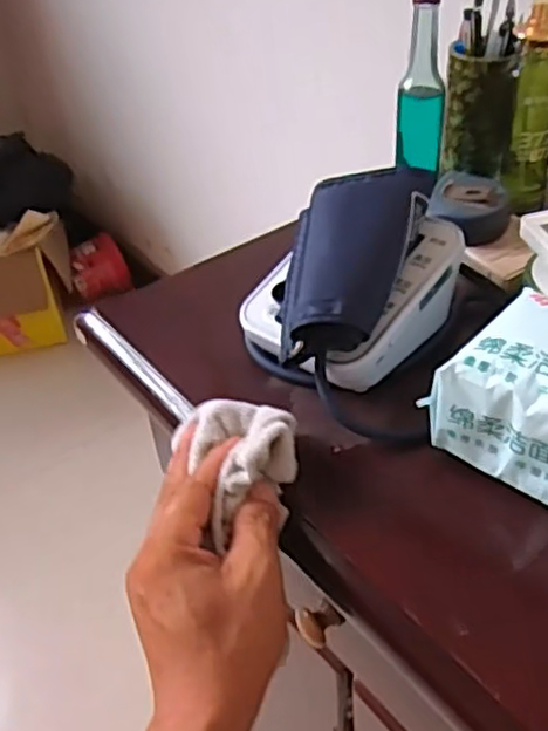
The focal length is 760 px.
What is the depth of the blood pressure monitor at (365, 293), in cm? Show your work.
Opposite edges: (429, 172), (297, 381)
Physical span ≈ 15.9 cm
Span in pixels = √((429 - 297)² + (381 - 172)²) = 247 px
Distance from the camera = focal length × physical span / span in pixels = 760 × 15.9 / 247 = 48.9 cm
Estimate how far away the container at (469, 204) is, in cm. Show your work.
Opposite edges: (427, 210), (511, 210)
Physical span ≈ 6.6 cm
Span in pixels = 511 - 427 = 84 px
Distance from the camera = focal length × physical span / span in pixels = 760 × 6.6 / 84 = 59.7 cm
